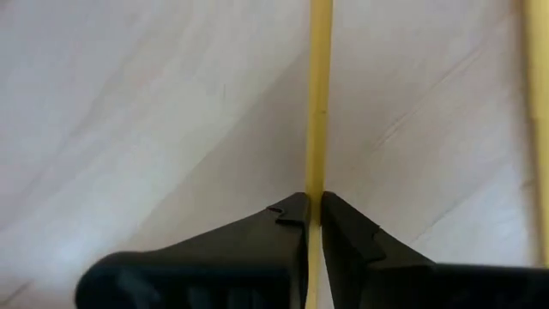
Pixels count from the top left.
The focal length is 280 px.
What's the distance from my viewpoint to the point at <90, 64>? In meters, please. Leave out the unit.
0.11
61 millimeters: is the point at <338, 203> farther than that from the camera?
Yes
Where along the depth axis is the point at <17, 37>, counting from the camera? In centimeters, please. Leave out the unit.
10
